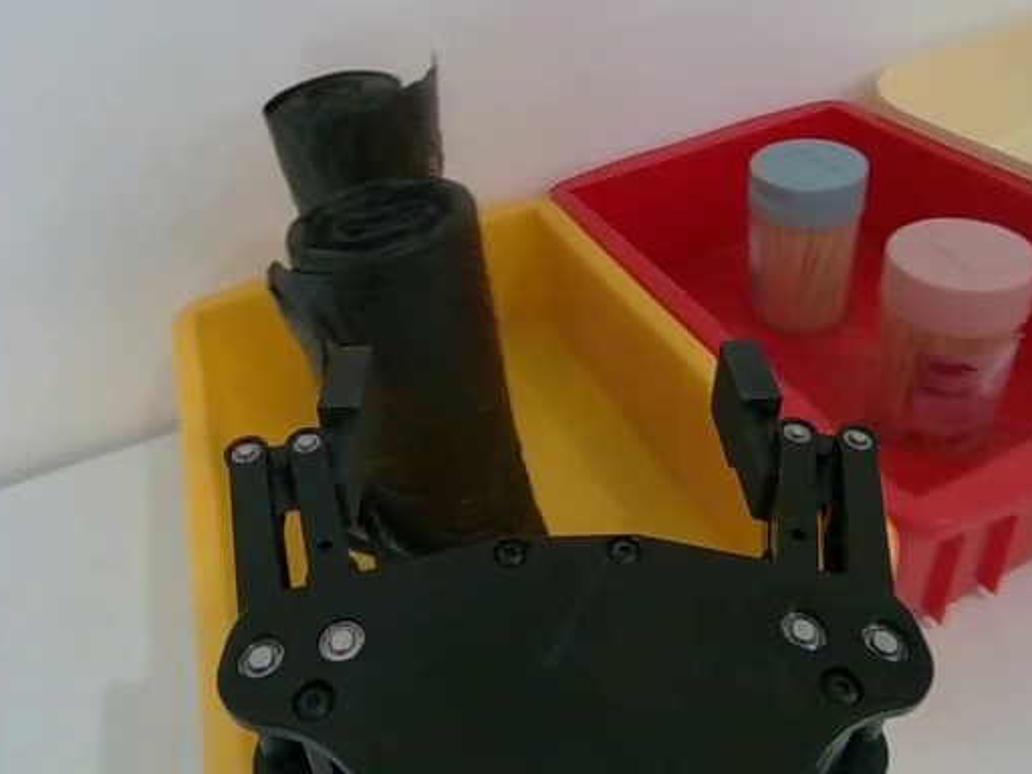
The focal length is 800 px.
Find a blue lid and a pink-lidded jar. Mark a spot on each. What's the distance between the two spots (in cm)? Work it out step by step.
Blue lid: at (805, 180), depth ≈ 34.6 cm
Pink-lidded jar: at (958, 281), depth ≈ 27.3 cm
Difference in the image plane ≈ 5.3 cm
Depth difference = 34.6 − 27.3 = 7.3 cm
Total distance = √(difference in the image plane² + depth difference²) = √(5.3² + 7.3²) = 9.0 cm
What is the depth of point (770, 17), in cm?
41.9
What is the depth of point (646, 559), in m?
0.11
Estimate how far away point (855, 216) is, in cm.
35.1
